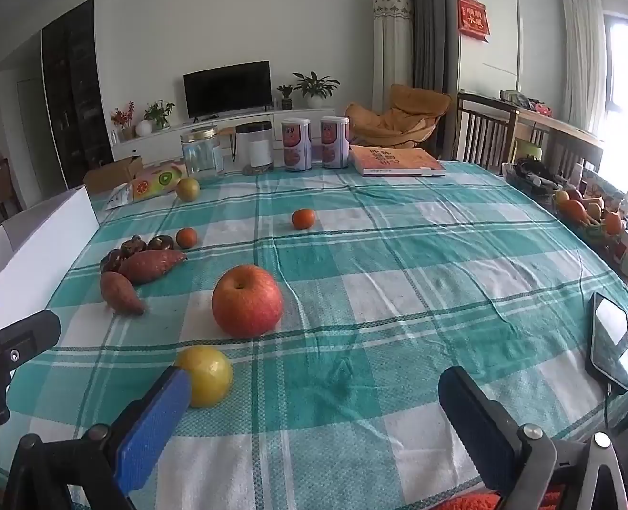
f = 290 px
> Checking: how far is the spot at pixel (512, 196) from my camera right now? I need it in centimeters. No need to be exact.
approximately 55 centimeters
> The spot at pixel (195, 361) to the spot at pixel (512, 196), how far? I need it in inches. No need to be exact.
approximately 27 inches
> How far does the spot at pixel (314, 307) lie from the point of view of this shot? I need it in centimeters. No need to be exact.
approximately 29 centimeters
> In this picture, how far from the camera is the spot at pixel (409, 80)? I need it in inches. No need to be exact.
approximately 93 inches
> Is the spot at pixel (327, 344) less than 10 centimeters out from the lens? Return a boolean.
false
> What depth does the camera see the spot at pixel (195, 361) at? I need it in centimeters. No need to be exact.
approximately 19 centimeters
